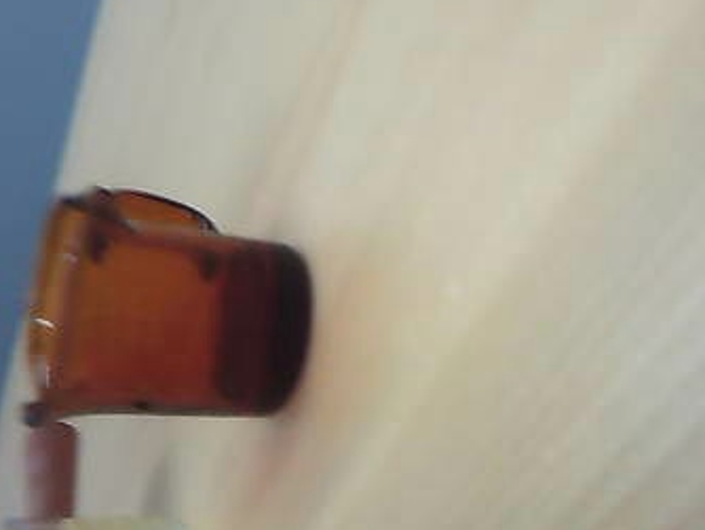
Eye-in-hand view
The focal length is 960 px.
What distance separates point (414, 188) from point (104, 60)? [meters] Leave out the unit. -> 0.444
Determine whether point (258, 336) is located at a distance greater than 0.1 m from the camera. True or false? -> True
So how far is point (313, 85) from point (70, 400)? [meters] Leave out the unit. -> 0.108
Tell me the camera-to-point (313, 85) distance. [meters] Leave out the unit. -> 0.277
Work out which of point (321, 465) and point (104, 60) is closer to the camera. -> point (321, 465)
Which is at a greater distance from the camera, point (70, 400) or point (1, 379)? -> point (1, 379)
